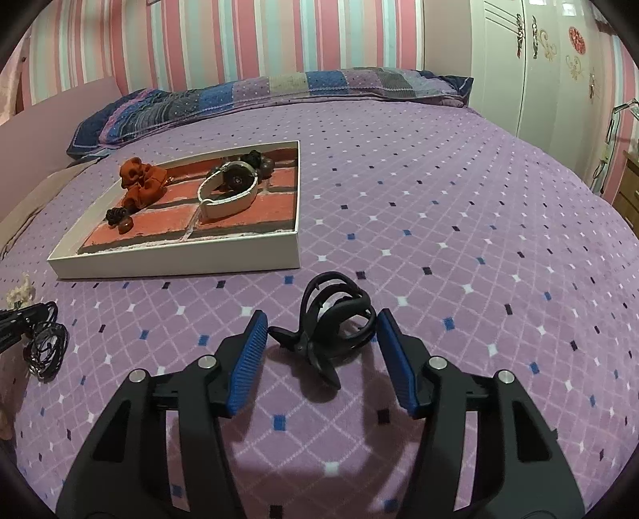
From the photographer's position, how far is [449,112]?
2.502 feet

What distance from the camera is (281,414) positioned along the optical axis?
10.6 cm

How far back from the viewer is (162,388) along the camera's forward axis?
6.2 centimetres

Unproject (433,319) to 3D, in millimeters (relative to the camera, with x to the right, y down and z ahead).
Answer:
(74, 42, 144)

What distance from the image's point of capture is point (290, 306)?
0.161m

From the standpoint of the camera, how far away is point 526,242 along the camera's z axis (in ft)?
0.623

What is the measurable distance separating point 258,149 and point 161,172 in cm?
15.6

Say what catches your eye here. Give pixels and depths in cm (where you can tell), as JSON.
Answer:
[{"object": "white wardrobe", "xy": [559, 68]}, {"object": "white watch", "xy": [230, 194]}, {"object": "patchwork pillow", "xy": [280, 92], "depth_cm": 86.3}, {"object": "wooden nightstand", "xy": [629, 188]}]

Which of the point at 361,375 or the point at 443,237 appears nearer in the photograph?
the point at 361,375

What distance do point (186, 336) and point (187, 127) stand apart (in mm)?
963

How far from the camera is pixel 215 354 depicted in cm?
8.1

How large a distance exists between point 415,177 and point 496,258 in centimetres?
16.7

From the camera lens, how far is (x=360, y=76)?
0.883 m

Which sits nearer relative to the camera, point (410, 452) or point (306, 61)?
point (410, 452)

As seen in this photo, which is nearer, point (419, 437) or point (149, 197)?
point (419, 437)

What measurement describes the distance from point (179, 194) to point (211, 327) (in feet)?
0.804

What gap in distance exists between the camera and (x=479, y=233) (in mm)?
208

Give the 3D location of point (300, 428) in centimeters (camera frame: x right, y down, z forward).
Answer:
(-0.9, 8.7, 10.0)
